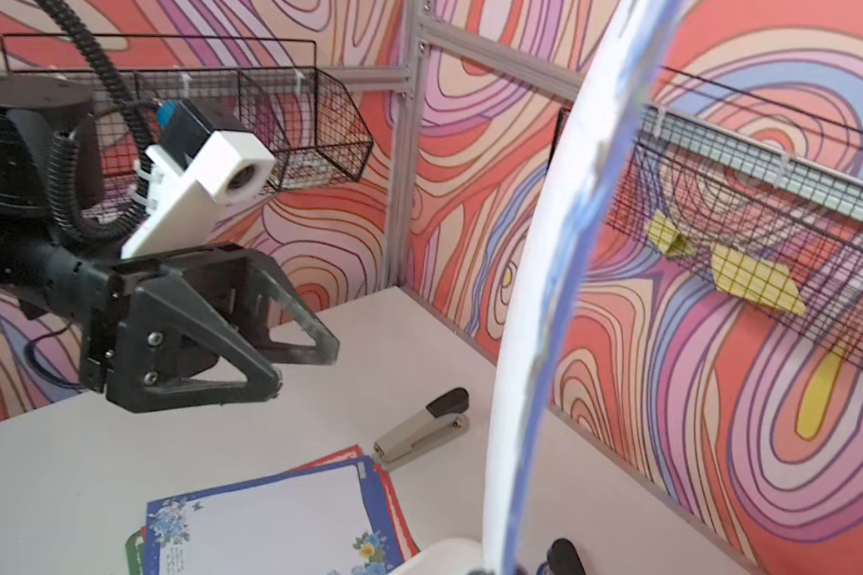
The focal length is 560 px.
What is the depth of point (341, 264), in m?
1.06
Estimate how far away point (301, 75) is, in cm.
81.9
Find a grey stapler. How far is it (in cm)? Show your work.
Pixel: (436, 422)
Edge pixels: (377, 458), (468, 404)
Size in the image = √((468 − 377)² + (458 − 404)²) = 106 px
Real size ≈ 14.3 cm
Distance = focal length × real size / size in the image = 560 × 14.3 / 106 = 75.5 cm
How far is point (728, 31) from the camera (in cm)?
62.3
